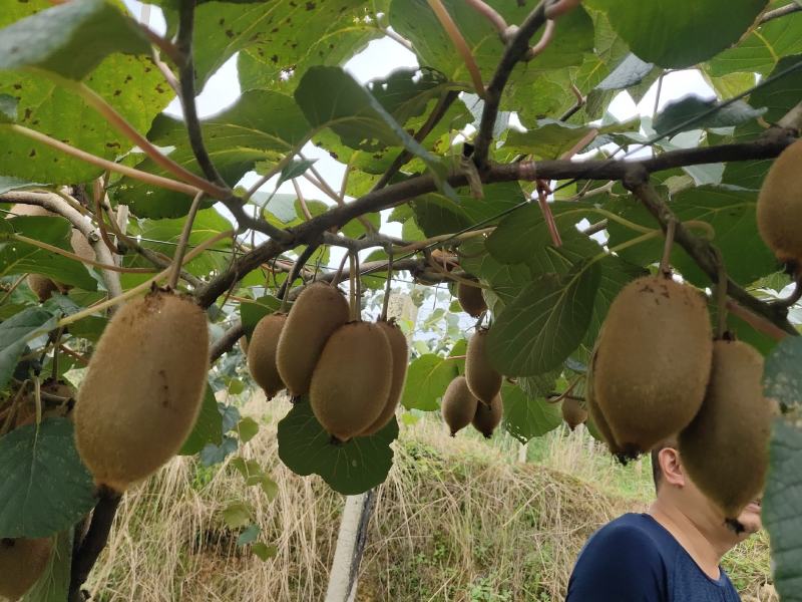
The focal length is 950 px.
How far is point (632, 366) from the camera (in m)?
0.353
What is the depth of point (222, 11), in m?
0.379
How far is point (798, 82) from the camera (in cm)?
46.6
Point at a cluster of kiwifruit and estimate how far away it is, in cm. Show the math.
Pixel: (682, 390)
Edge pixels: (616, 298), (756, 497)
Apparent size = √((756 - 616)² + (497 - 298)²) = 243 px
True size ≈ 9.0 cm
Depth = focal length × true size / apparent size = 950 × 9.0 / 243 = 35.2 cm
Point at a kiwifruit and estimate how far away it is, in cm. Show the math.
Pixel: (141, 387)
Edge pixels: (105, 484), (177, 295)
Apparent size = √((177 - 105)² + (484 - 295)²) = 202 px
True size ≈ 7.7 cm
Depth = focal length × true size / apparent size = 950 × 7.7 / 202 = 36.2 cm
